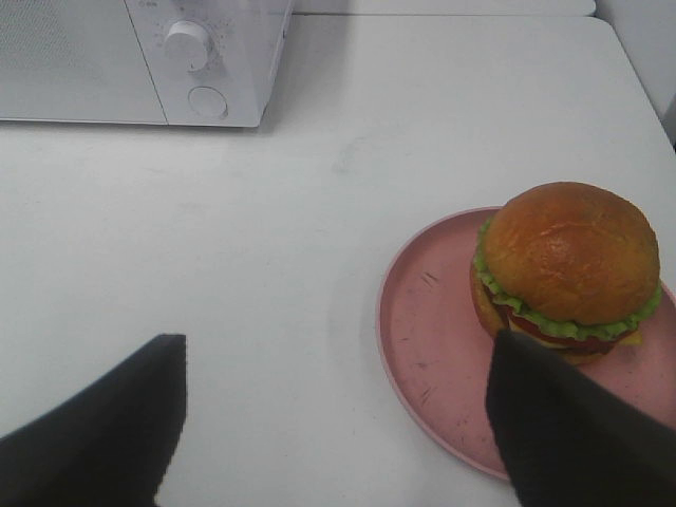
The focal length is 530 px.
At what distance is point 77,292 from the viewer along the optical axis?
0.423 metres

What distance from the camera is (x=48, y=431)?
7.8 centimetres

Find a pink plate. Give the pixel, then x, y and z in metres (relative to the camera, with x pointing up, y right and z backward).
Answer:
(433,338), at (-0.076, 0.069, -0.381)

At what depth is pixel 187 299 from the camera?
414 millimetres

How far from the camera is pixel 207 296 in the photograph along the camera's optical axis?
416mm

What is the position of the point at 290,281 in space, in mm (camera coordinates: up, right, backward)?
(-38, -38, -422)

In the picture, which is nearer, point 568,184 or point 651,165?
point 568,184

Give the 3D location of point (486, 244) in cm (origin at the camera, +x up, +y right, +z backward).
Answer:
(-0.7, 9.8, -35.0)

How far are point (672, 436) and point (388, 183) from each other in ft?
1.369

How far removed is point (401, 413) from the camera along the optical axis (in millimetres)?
352

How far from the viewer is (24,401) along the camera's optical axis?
36.8cm

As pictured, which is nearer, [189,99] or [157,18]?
[157,18]

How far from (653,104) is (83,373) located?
587 mm

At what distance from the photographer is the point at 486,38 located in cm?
63.7

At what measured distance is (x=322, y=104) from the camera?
0.567 metres

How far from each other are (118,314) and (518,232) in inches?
11.72

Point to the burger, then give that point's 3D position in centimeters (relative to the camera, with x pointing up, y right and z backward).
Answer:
(567,269), at (-2.1, 13.2, -30.5)

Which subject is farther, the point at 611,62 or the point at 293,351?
the point at 611,62

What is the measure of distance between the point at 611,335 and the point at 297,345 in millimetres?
205
